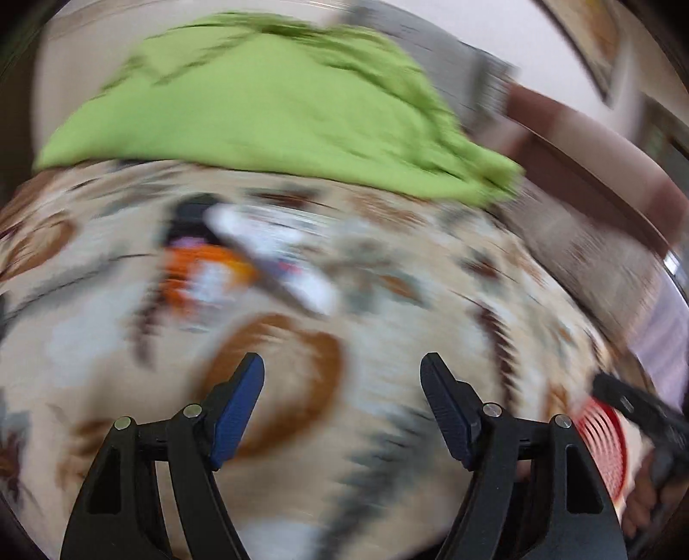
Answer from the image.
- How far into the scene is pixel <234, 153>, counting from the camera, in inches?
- About 16.3in
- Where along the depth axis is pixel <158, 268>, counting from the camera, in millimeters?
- About 222mm
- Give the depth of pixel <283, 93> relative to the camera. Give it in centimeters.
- About 45.1cm
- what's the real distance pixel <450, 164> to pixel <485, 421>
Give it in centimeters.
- About 70.1cm
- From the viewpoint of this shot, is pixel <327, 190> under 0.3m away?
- No
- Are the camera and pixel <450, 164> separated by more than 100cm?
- No
